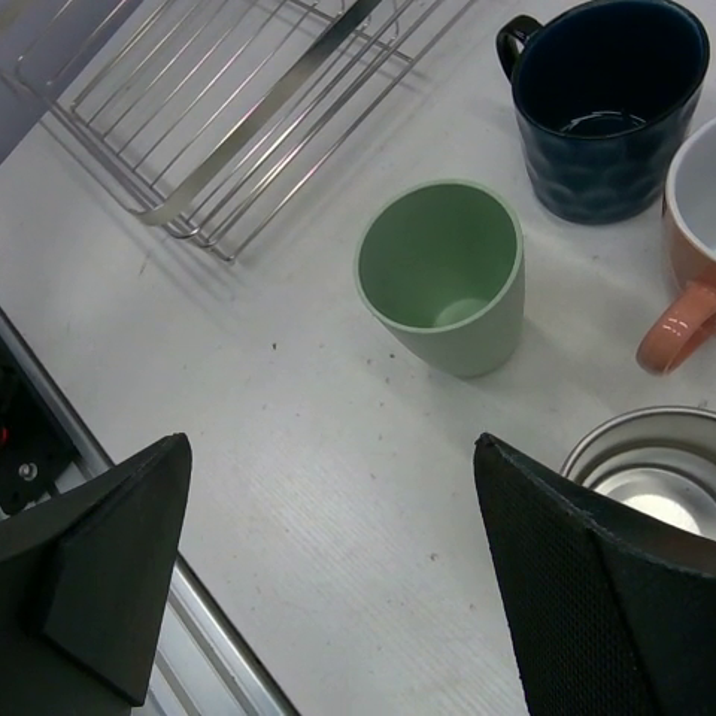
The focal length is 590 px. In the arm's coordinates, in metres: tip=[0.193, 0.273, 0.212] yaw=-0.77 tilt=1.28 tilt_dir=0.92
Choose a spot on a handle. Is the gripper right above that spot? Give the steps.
Handle: pixel (682, 328)
Going straight down, the gripper lands at: (468, 525)
Gap right in the picture: about 0.108 m
Gap up in the picture: about 0.064 m
Picture right, in the arm's axes = (cos(yaw), sin(yaw)) = (cos(-0.77), sin(-0.77)) = (0.718, -0.696)
Picture up, in the arm's axes = (-sin(yaw), cos(yaw)) = (0.696, 0.718)
Move = gap right * picture right + gap up * picture up = 0.108 * (0.718, -0.696) + 0.064 * (0.696, 0.718) = (0.122, -0.029) m
Goal = tip + move = (0.193, 0.273) + (0.122, -0.029) = (0.315, 0.244) m
Distance to move = sqrt(0.122^2 + (-0.029)^2) = 0.125 m
Lined up (within 0.02 m)? 0.125 >= 0.02, so no
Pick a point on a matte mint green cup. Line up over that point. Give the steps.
Matte mint green cup: pixel (439, 260)
Going straight down, the gripper lands at: (468, 525)
Gap right in the picture: about 0.006 m, after correcting for the viewing angle (in raw pixels, the point is left of the landing spot)
Gap up in the picture: about 0.138 m
Picture right, in the arm's axes = (cos(yaw), sin(yaw)) = (cos(-0.77), sin(-0.77)) = (0.718, -0.696)
Picture up, in the arm's axes = (-sin(yaw), cos(yaw)) = (0.696, 0.718)
Move = gap right * picture right + gap up * picture up = 0.006 * (0.718, -0.696) + 0.138 * (0.696, 0.718) = (0.100, 0.095) m
Goal = tip + move = (0.193, 0.273) + (0.100, 0.095) = (0.293, 0.368) m
Distance to move = sqrt(0.100^2 + 0.095^2) = 0.138 m
Lined up to begin with (within 0.02 m)? 0.138 >= 0.02, so no
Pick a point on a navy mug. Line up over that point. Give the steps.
Navy mug: pixel (606, 78)
Going straight down, the gripper lands at: (468, 525)
Gap right in the picture: about 0.108 m
Gap up in the picture: about 0.242 m
Picture right, in the arm's axes = (cos(yaw), sin(yaw)) = (cos(-0.77), sin(-0.77)) = (0.718, -0.696)
Picture up, in the arm's axes = (-sin(yaw), cos(yaw)) = (0.696, 0.718)
Move = gap right * picture right + gap up * picture up = 0.108 * (0.718, -0.696) + 0.242 * (0.696, 0.718) = (0.246, 0.099) m
Goal = tip + move = (0.193, 0.273) + (0.246, 0.099) = (0.439, 0.372) m
Distance to move = sqrt(0.246^2 + 0.099^2) = 0.265 m
Lined up to begin with (within 0.02 m)? 0.265 >= 0.02, so no
